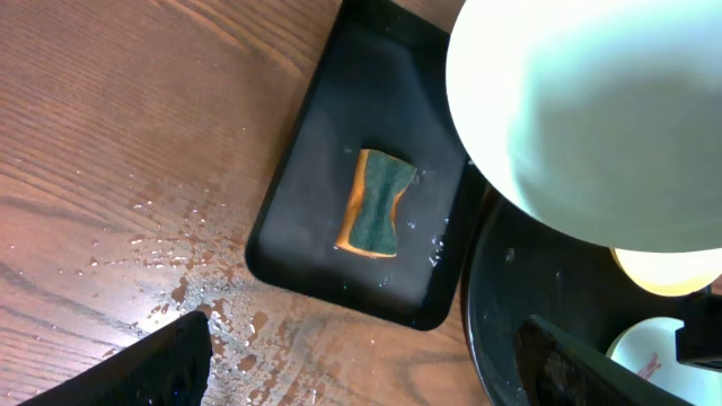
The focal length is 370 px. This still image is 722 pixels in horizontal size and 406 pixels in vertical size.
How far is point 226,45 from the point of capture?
1.058ft

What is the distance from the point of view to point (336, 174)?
345mm

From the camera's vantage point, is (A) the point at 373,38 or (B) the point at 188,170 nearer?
(B) the point at 188,170

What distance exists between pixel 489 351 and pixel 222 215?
0.978 ft

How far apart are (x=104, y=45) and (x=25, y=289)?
197 millimetres

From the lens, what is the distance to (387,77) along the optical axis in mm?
365

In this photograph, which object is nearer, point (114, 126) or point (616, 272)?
point (114, 126)

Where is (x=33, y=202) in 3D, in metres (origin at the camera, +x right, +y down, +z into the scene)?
(-0.250, -0.001, 0.273)

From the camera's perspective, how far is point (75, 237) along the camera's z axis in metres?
0.280

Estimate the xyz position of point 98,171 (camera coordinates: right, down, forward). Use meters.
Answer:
(-0.210, -0.025, 0.287)

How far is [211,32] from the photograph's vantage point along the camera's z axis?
0.319m

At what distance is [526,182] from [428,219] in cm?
13.4

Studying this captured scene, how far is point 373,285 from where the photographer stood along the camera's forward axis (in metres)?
0.350

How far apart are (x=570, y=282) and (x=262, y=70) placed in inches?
15.84

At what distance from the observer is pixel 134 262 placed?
29.2 centimetres

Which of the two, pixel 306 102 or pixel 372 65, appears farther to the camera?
pixel 372 65

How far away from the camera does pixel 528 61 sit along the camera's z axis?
188 mm
